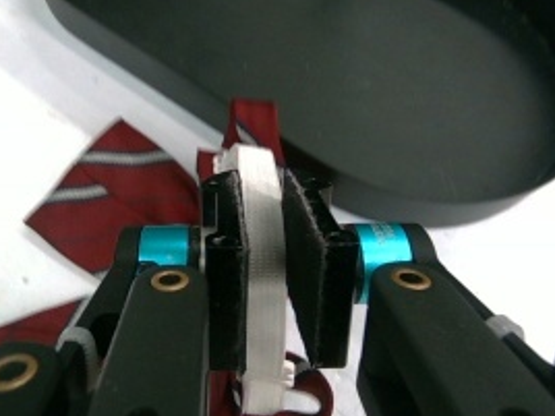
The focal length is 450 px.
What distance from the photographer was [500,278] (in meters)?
0.19

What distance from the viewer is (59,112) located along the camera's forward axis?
0.20 m

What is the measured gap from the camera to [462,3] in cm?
24.2

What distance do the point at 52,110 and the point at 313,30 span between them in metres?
0.14

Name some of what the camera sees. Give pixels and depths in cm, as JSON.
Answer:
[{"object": "white strap", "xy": [259, 255], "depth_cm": 9.9}]

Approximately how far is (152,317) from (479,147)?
0.623 feet

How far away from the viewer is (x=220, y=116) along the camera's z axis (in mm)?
190

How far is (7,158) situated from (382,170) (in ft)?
0.56

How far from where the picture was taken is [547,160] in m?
0.21

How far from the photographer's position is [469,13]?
0.790 ft

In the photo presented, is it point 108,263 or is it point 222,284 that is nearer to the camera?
point 222,284

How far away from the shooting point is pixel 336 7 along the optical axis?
0.781 ft

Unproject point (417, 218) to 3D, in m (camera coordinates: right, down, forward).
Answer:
(0.054, 0.004, 0.185)

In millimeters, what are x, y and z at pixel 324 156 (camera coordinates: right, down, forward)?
(20, -23, 204)

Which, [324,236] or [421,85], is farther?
[421,85]

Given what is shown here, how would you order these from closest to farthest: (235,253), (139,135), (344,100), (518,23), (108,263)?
1. (235,253)
2. (108,263)
3. (139,135)
4. (344,100)
5. (518,23)

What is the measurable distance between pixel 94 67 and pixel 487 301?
0.20m

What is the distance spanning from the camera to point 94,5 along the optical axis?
228 mm
